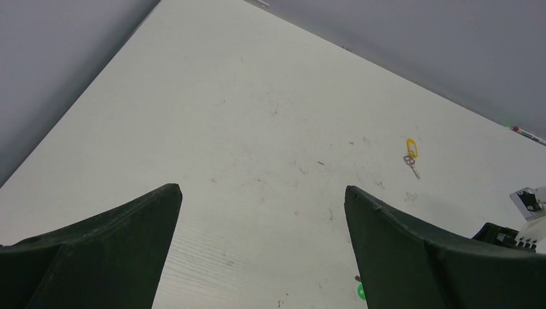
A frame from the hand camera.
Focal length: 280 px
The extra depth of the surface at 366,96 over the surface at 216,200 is 230 mm.
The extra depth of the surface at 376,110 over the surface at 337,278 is 215 mm.
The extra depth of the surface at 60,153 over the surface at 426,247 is 291 mm.
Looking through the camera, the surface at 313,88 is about 586 mm away.
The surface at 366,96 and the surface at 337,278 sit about 408 mm from each other.
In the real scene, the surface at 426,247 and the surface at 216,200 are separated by 355 mm, point to point.
